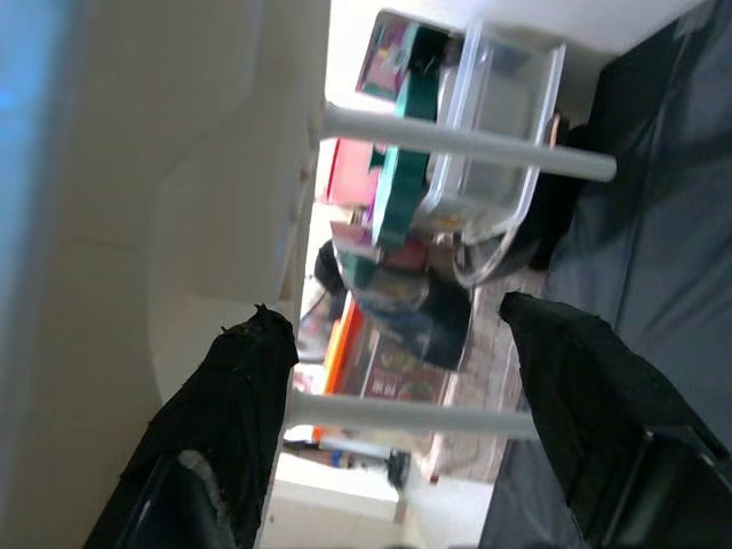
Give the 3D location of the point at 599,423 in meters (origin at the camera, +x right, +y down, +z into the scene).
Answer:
(0.033, 0.022, 0.069)

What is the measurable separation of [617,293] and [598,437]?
629 mm

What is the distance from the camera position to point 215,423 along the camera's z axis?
6.5 centimetres

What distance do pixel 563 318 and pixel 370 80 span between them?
94.9 cm

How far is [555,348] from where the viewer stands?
0.084 meters

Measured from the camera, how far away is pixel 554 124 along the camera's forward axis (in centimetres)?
66.6

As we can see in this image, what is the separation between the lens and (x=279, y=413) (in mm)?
90

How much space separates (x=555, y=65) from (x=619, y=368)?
2.264 feet

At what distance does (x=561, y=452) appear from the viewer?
7.8 centimetres

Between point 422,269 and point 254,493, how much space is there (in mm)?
1002

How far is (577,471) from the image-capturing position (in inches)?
2.90

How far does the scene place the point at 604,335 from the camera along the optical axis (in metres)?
0.076

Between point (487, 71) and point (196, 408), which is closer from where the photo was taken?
point (196, 408)

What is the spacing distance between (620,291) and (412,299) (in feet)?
1.626

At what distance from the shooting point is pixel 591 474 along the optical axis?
7.0 centimetres

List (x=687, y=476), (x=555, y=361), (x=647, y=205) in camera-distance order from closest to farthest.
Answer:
1. (x=687, y=476)
2. (x=555, y=361)
3. (x=647, y=205)

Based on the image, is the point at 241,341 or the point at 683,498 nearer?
the point at 683,498

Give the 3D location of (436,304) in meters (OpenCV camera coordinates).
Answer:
(0.139, 0.066, 1.051)

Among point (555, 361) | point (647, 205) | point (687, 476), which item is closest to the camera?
point (687, 476)

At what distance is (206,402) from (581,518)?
0.060 m

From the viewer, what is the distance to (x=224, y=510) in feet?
0.217

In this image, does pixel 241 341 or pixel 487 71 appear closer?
pixel 241 341

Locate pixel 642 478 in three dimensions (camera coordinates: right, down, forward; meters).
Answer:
(0.036, 0.027, 0.062)
